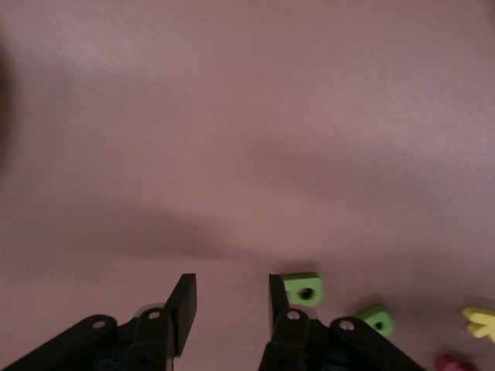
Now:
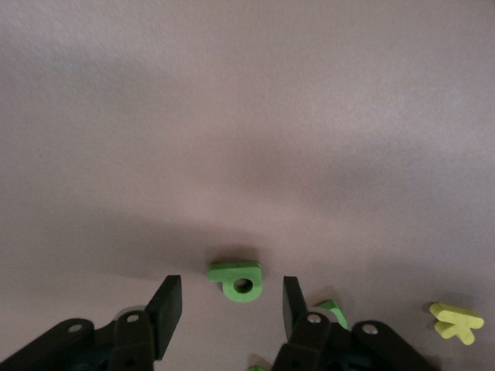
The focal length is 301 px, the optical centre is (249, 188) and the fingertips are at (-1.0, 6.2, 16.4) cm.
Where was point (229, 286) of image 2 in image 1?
[293, 294]
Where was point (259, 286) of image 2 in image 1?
[319, 294]
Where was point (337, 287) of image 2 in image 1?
[383, 293]
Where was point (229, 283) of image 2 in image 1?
[293, 291]
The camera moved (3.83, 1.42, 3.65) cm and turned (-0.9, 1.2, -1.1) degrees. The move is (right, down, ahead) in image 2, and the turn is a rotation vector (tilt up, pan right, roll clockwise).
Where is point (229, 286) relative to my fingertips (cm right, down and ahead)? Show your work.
Same point in image 1: (293, 294)
Lens distortion: small
Corrected for the turn = (293, 294) rotated by (0.9, -1.2, 1.1) degrees = (284, 289)
Parallax in x = 284 − 229 = 55 px
Pixels from centre = 284 − 249 = 35 px
Depth = (focal length × move right − pixels from centre × move ahead) ÷ parallax = (301 × 3.83 − 35 × 3.65) ÷ 55 = (1152.83 − 127.75) ÷ 55 = 1025.08 ÷ 55 = 18.6 cm
Right of the camera = (x − centre x) × depth ÷ focal length = (229 − 249) × 18.6 ÷ 301 = -1.2 cm
Down from the camera = (y − centre y) × depth ÷ focal length = (286 − 188) × 18.6 ÷ 301 = 6.1 cm
From the fingertips = (right, down, depth) − fingertips = (-1.2, 6.1, 18.6) − (-1.0, 6.2, 16.4) = (-0.2, -0.1, 2.2) cm
Between the fingers? no
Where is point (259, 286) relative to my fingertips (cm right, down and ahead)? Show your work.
Same point in image 1: (319, 294)
Lens distortion: small
Corrected for the turn = (319, 294) rotated by (0.9, -1.2, 1.1) degrees = (310, 289)
Parallax in x = 310 − 259 = 51 px
Pixels from centre = 310 − 249 = 61 px
Depth = (focal length × move right − pixels from centre × move ahead) ÷ parallax = (301 × 3.83 − 61 × 3.65) ÷ 51 = (1152.83 − 222.65) ÷ 51 = 930.18 ÷ 51 = 18.2 cm
Right of the camera = (x − centre x) × depth ÷ focal length = (259 − 249) × 18.2 ÷ 301 = 0.6 cm
Down from the camera = (y − centre y) × depth ÷ focal length = (286 − 188) × 18.2 ÷ 301 = 5.9 cm
From the fingertips = (right, down, depth) − fingertips = (0.6, 5.9, 18.2) − (-1.0, 6.2, 16.4) = (1.6, -0.3, 1.8) cm
Between the fingers? no
